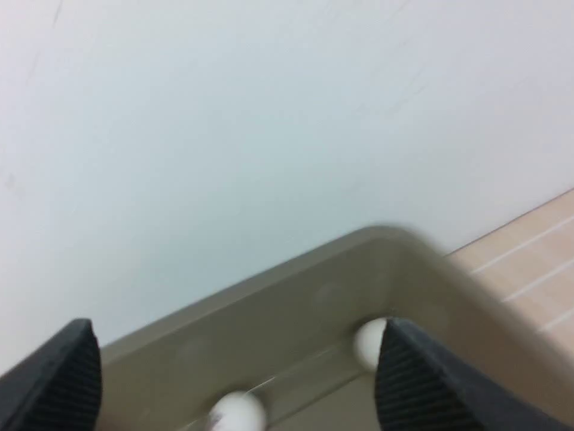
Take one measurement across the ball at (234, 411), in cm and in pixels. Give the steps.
Actual size ≈ 4.0 cm
Endpoints: (210, 411), (264, 411)
Size in the image = 264 − 210 = 54 px
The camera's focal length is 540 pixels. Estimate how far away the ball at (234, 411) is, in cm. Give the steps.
Distance = focal length × actual size / size in the image = 540 × 4.0 / 54 = 40.0 cm
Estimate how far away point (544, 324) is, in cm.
47.2
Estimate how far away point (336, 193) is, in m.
0.39
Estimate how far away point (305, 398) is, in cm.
43.0
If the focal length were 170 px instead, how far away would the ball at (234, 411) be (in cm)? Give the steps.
Distance = focal length × actual size / size in the image = 170 × 4.0 / 54 = 12.6 cm
